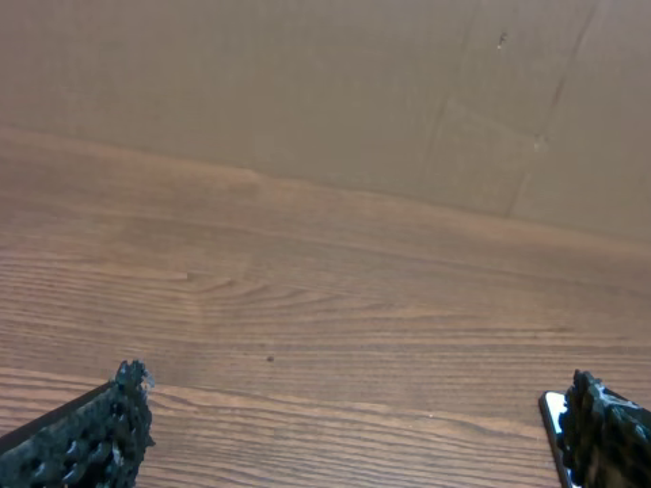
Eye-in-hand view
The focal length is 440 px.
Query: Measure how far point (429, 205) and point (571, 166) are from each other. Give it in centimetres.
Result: Roughly 21.7cm
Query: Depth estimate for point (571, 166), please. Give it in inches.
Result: Roughly 24.2in
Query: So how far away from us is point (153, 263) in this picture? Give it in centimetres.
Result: Roughly 40.2cm
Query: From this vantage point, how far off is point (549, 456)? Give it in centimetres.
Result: Roughly 29.2cm
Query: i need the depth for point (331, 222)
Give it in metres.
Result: Roughly 0.528m
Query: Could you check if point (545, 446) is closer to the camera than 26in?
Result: Yes
